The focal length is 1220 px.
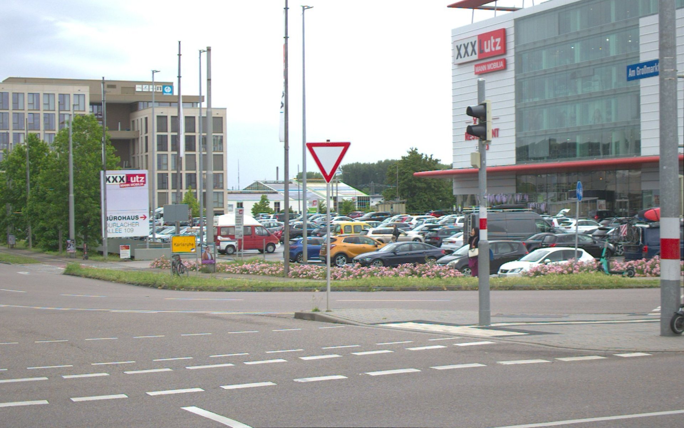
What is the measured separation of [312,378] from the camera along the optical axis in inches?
480

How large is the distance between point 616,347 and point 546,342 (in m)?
1.09

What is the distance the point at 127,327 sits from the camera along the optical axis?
2104cm

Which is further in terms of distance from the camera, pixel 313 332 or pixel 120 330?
pixel 120 330

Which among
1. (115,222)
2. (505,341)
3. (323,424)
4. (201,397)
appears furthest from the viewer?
(115,222)

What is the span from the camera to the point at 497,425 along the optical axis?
29.7 feet

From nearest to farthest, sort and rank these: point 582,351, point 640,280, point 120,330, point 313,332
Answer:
point 582,351
point 313,332
point 120,330
point 640,280

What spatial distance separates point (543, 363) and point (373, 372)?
183 centimetres

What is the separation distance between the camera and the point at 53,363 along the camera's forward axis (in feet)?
49.0

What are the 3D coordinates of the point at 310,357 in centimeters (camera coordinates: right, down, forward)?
(-35, 172, 1434)

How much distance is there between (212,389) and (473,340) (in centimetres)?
495

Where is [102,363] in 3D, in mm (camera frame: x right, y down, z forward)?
(-2873, 1850, 14806)

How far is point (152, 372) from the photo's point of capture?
13463 mm

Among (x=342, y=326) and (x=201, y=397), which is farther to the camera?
(x=342, y=326)

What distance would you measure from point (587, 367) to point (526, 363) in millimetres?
748

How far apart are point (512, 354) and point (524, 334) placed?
293 cm

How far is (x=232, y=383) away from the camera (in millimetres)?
12167

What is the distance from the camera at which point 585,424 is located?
901cm

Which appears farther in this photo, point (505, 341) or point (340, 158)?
point (340, 158)

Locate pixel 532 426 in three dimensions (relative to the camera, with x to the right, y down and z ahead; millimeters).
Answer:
(1404, 1569, 8896)

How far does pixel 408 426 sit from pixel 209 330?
36.4 ft

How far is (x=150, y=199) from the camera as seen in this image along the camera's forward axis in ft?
257

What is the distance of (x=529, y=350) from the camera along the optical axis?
45.7 feet
